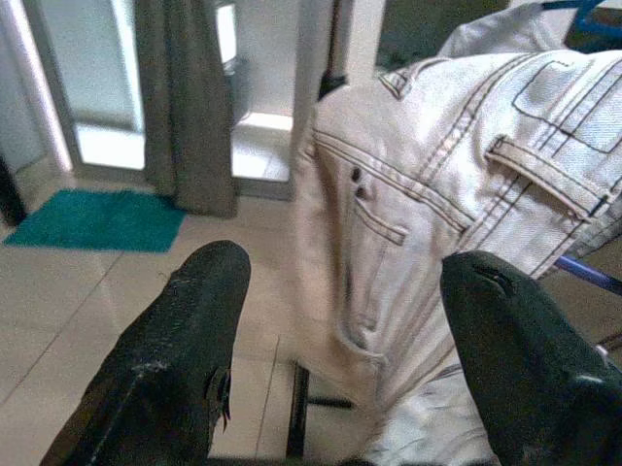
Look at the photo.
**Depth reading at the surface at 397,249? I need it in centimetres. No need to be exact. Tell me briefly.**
Approximately 27 centimeters.

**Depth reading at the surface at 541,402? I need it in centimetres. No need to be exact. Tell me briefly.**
Approximately 6 centimeters.

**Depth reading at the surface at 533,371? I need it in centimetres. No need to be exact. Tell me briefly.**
Approximately 6 centimeters.

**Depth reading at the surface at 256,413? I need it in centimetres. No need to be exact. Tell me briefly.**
Approximately 88 centimeters.

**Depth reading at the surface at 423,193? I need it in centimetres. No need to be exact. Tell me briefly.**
Approximately 26 centimeters.

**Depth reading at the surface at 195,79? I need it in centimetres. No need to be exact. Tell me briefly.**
Approximately 106 centimeters.

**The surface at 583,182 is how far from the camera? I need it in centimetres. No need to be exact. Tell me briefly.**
About 20 centimeters from the camera.

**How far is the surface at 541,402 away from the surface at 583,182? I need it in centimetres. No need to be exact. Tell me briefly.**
It's about 18 centimeters.

